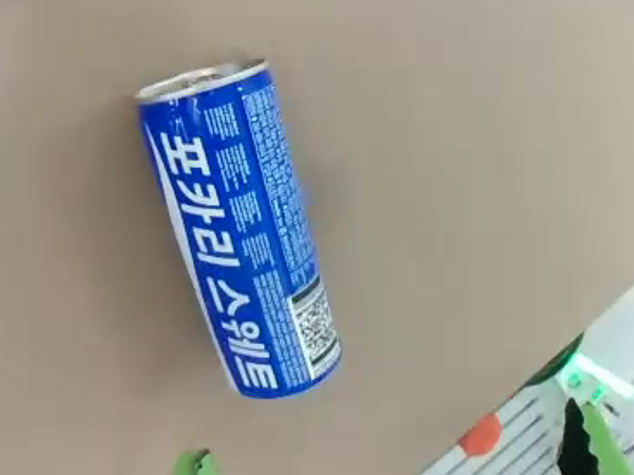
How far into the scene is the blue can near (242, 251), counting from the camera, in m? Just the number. 0.223
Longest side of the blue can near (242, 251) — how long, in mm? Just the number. 140
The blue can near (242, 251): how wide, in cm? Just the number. 4.9
